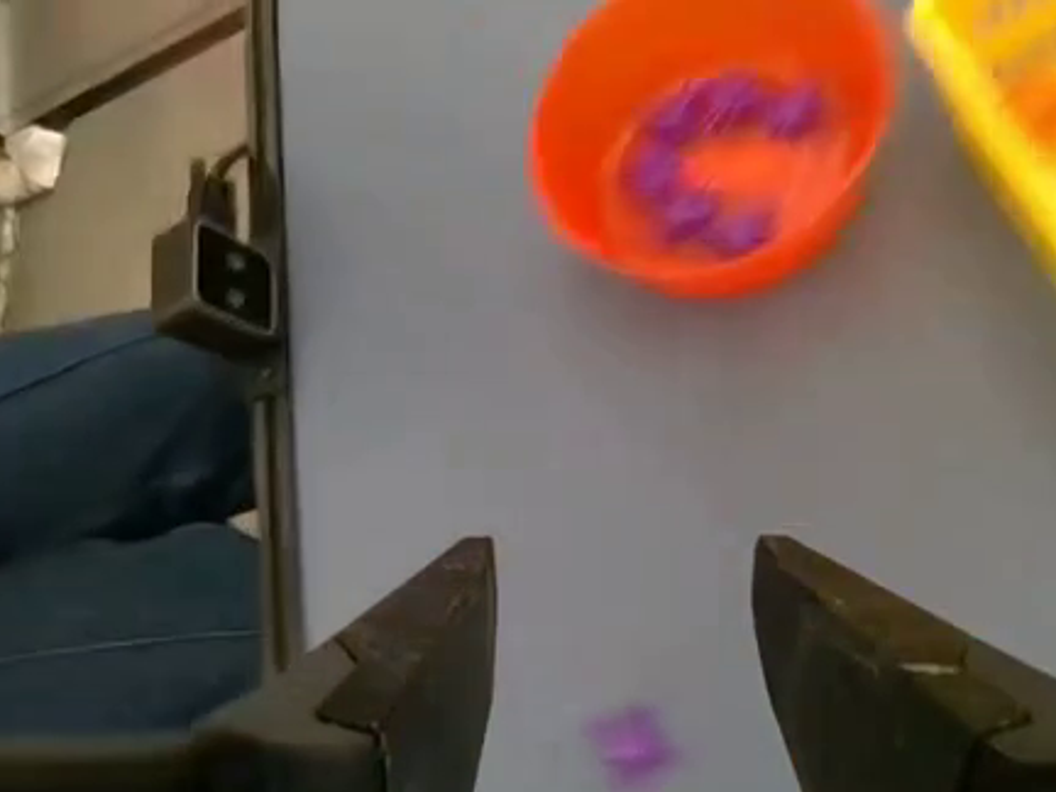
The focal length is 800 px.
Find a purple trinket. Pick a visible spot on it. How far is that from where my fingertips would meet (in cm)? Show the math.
Where the fingertips would meet: at (633, 577), depth ≈ 10.9 cm
Purple trinket: at (629, 744), depth ≈ 26.0 cm
Ahead = object depth - fingertip depth = 26.0 - 10.9 = 15.1 cm
Right of the fingertips ≈ 1.3 cm
Down from the fingertips ≈ 8.0 cm
Distance = √(ahead² + right² + down²) = √(15.1² + 1.3² + 8.0²) = 17.1 cm
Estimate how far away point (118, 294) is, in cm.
182.1
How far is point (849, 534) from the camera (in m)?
0.248
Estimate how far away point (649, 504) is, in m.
0.277
